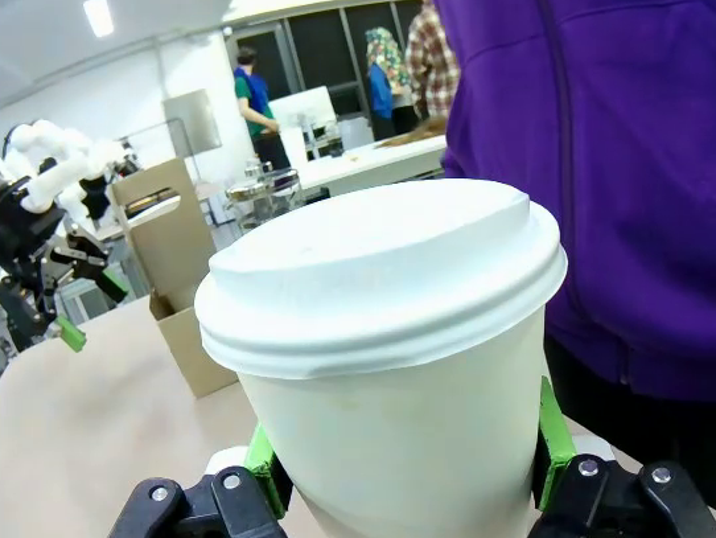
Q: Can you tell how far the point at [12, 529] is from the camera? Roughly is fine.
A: About 30 centimetres.
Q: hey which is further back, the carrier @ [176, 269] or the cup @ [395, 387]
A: Looks like the carrier.
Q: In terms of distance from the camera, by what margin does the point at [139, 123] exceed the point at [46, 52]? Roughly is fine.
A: 161 centimetres.
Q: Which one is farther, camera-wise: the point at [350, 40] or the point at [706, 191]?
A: The point at [350, 40] is deeper.
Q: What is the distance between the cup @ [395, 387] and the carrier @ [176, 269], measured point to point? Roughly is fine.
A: 46 centimetres
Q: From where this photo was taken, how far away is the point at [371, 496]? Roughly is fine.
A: About 9 centimetres.
